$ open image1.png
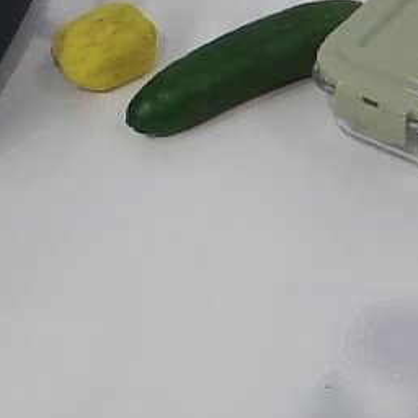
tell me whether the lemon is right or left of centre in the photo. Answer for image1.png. Left
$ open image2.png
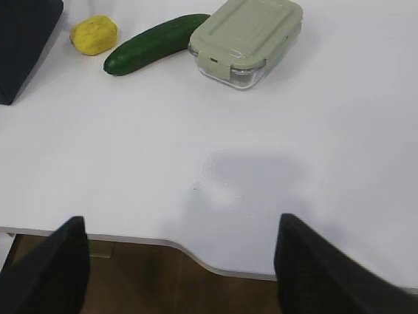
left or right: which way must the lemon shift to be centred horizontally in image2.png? Right
